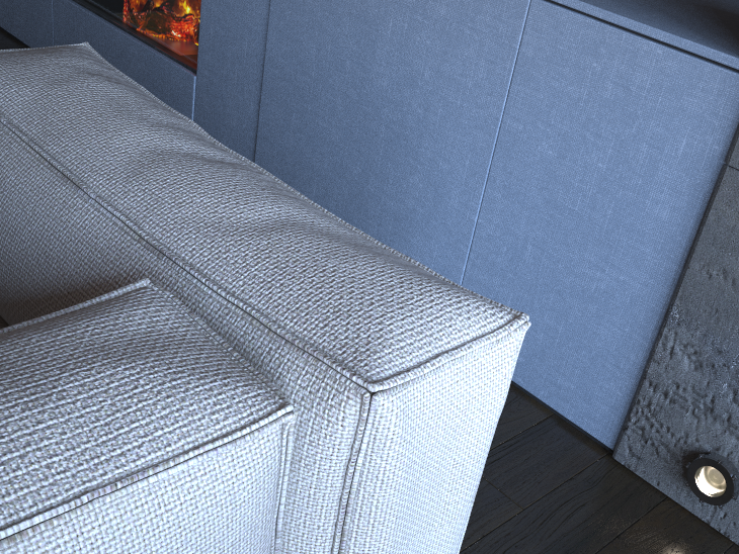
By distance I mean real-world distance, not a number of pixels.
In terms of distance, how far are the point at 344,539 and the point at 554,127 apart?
107cm

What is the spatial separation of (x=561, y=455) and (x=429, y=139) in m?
0.75

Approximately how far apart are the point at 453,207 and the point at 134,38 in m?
1.38

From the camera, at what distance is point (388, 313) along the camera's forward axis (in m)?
0.94

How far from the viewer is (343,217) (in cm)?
231

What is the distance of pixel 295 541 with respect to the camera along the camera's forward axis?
0.97m

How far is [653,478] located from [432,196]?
30.8 inches

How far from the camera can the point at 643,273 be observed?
5.57 feet

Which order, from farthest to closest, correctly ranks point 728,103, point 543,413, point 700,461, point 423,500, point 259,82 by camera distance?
point 259,82, point 543,413, point 700,461, point 728,103, point 423,500

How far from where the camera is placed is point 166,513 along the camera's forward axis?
749 millimetres

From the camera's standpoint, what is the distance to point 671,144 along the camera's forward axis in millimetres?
1593

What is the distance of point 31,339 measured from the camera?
833 millimetres

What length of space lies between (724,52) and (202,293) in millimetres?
1004

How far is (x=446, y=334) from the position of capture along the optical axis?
37.3 inches

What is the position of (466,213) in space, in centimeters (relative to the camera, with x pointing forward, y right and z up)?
(200, 22, 14)

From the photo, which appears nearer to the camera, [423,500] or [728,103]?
[423,500]

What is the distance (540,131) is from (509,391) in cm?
59

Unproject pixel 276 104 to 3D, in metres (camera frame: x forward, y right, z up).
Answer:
(2.40, -0.25, 0.46)

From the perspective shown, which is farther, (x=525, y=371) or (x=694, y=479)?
(x=525, y=371)

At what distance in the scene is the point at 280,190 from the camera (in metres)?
1.21

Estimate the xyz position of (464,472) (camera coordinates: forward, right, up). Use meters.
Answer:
(1.03, 0.11, -0.23)

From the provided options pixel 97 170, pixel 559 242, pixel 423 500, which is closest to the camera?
pixel 423 500

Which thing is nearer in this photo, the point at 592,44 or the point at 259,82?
the point at 592,44
